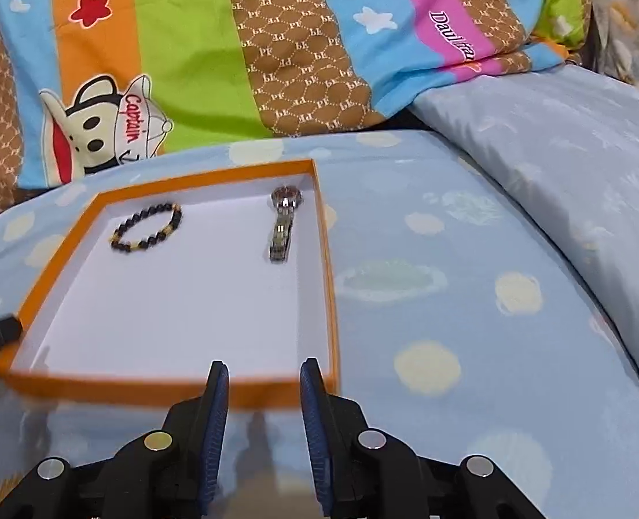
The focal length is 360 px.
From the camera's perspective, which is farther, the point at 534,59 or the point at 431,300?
the point at 534,59

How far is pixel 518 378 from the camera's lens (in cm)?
16.4

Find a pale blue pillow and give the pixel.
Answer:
(611,174)

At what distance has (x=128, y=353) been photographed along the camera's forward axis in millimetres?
190

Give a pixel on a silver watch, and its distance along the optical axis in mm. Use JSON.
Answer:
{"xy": [282, 226], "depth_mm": 265}

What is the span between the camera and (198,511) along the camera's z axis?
0.059 m

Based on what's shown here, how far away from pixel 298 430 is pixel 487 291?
0.144 m

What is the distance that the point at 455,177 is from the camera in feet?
1.052

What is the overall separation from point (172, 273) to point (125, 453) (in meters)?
0.194

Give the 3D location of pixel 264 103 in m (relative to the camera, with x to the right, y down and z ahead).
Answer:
(-0.066, -0.207, 0.438)

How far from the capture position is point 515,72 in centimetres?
50.3

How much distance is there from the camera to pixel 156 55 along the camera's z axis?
41.5cm

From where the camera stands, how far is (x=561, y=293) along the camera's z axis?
20.4cm

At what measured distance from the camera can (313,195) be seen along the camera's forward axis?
30.0cm

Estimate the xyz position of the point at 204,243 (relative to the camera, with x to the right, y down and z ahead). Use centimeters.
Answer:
(-8.8, -1.3, 26.7)

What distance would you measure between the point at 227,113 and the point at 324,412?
43.8cm

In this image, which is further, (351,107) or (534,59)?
(534,59)

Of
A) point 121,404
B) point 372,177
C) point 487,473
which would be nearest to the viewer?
point 487,473

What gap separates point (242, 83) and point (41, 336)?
1.319 feet

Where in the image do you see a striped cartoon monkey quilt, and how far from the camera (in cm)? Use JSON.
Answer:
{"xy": [206, 12], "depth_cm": 41.3}

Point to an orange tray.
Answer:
(327, 301)
